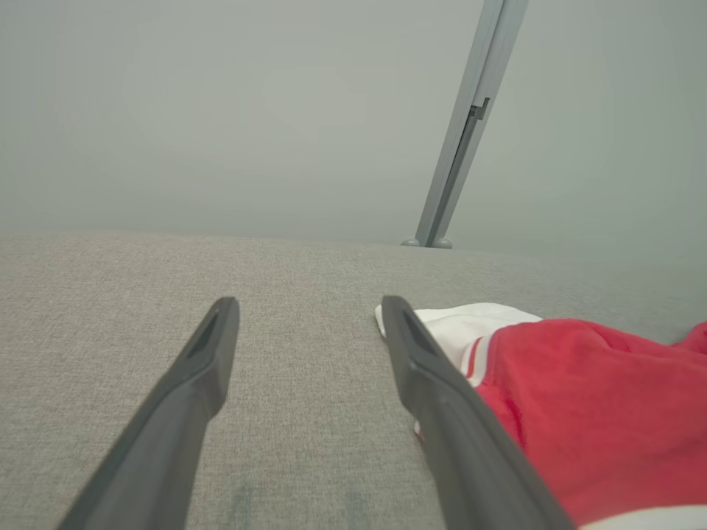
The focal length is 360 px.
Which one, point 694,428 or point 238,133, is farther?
point 238,133

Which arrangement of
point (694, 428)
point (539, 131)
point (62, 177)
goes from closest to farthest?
point (694, 428), point (62, 177), point (539, 131)

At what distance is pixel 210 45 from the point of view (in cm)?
50.9

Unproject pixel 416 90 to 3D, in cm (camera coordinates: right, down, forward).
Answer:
(10.0, -27.9, 59.9)

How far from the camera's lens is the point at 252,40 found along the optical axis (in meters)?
0.518

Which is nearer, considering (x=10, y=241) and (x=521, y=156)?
(x=10, y=241)

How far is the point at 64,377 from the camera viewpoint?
0.178m

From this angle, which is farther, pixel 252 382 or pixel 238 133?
pixel 238 133

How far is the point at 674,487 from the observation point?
0.153m

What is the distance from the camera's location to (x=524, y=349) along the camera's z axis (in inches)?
7.60

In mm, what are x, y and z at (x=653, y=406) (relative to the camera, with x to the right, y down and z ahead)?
(141, 67, 174)

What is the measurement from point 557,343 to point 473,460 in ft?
0.530

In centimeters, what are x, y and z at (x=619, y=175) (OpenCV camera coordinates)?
(52.4, -17.6, 75.4)

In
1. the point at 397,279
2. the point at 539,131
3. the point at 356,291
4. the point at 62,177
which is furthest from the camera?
the point at 539,131

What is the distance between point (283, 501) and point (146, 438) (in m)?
0.117

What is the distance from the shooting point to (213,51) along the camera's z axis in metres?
0.513

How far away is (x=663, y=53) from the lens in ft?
2.107

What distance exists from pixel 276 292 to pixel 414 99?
0.462 meters

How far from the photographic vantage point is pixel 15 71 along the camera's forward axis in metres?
0.469

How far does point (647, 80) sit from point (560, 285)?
0.536m

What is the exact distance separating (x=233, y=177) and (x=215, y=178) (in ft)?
0.103

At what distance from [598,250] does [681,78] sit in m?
0.348

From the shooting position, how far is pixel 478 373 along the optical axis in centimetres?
19.5
